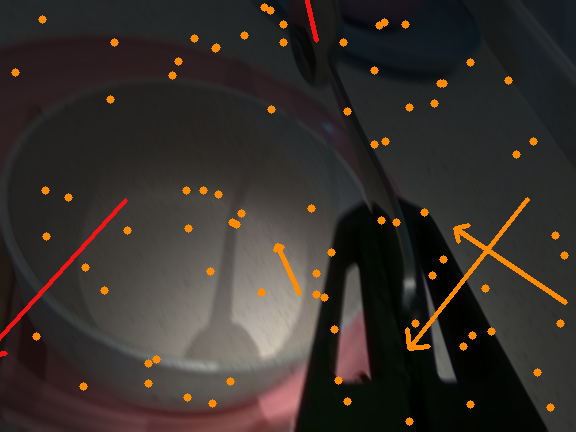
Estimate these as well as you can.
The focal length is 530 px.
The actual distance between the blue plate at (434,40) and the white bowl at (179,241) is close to 30.9 centimeters.
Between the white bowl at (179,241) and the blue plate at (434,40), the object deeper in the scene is the blue plate.
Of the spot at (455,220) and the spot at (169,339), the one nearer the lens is the spot at (169,339).
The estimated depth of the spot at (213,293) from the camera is 20.4 centimeters.
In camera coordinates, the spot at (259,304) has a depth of 20.6 centimeters.
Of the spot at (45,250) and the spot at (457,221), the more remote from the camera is the spot at (457,221).
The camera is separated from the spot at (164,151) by 21.8 centimeters.
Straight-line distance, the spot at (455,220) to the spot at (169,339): 17.6 centimeters.
